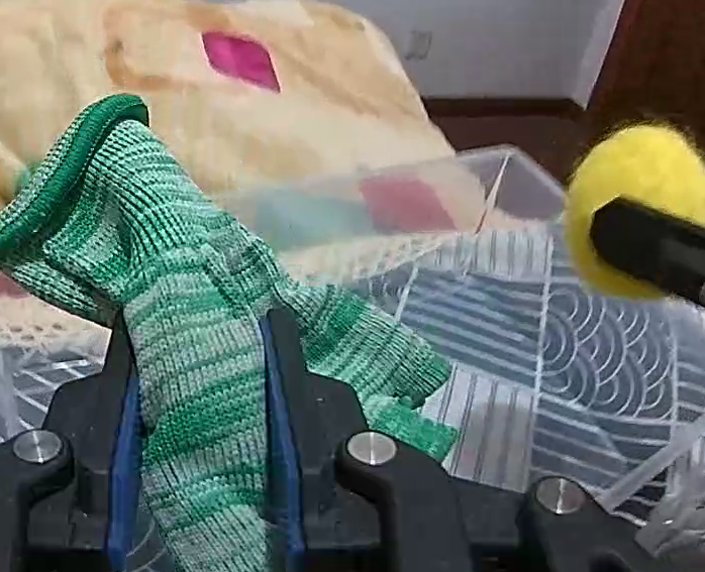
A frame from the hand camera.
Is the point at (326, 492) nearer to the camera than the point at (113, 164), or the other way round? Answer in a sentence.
That would be the point at (326, 492).

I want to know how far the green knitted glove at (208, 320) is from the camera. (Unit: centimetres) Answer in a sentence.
The depth is 11cm.

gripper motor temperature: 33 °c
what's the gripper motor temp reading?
33 °c

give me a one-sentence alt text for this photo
a black and blue gripper holds a green and white knitted glove over a patterned surface, with a fuzzy yellow ball off to the right.

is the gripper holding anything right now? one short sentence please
yes, it's got a green and pale striped knitted glove between its jaws.

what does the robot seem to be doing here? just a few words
picking up or moving a knitted item

